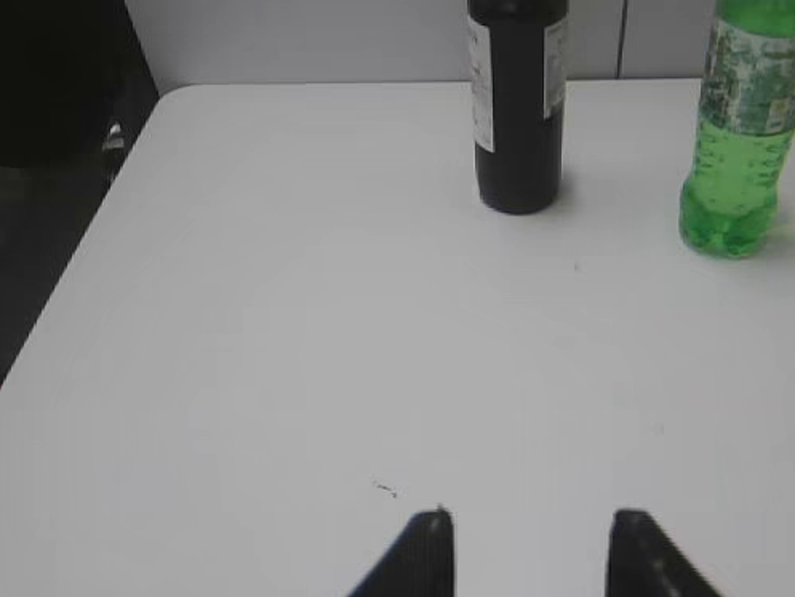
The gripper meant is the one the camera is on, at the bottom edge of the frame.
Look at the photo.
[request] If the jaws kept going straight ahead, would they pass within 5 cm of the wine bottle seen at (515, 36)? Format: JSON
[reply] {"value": false}
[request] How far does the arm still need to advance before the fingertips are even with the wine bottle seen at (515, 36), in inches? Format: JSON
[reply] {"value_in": 15.1}
